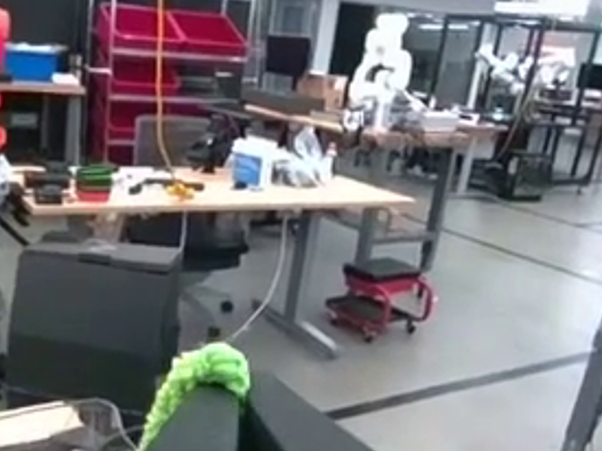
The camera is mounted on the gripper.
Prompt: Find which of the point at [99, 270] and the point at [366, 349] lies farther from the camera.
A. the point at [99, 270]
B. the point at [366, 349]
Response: B

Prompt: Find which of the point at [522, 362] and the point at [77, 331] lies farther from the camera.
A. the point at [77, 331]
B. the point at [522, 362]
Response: B

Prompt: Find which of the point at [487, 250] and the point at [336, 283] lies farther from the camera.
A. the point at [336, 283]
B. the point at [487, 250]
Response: B

